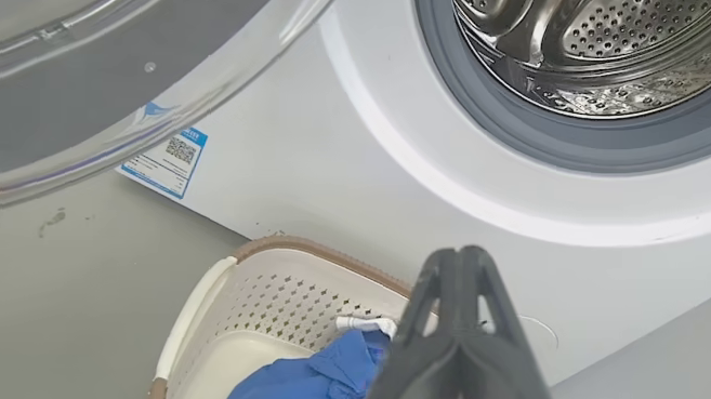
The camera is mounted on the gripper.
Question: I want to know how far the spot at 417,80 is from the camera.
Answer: 48.0cm.

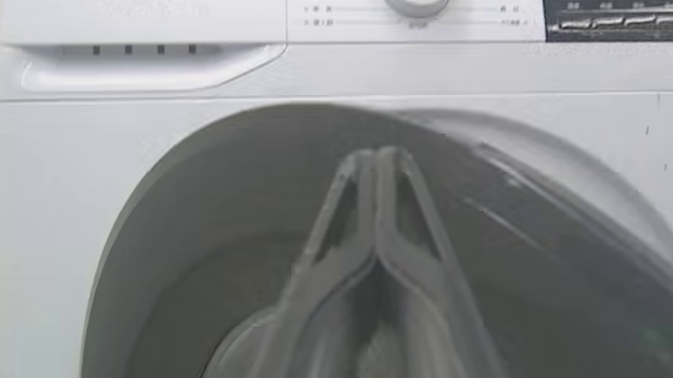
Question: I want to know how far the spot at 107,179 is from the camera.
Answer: 43.2cm.

